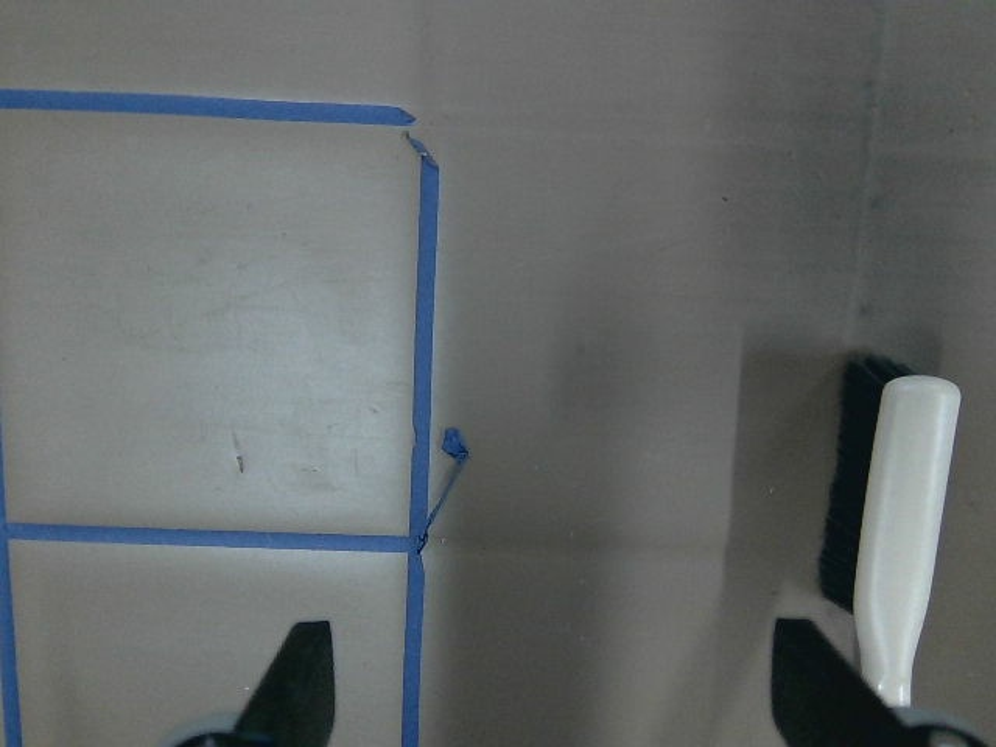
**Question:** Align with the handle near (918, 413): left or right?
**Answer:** Right

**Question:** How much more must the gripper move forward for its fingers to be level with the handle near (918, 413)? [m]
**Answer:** 0.197 m

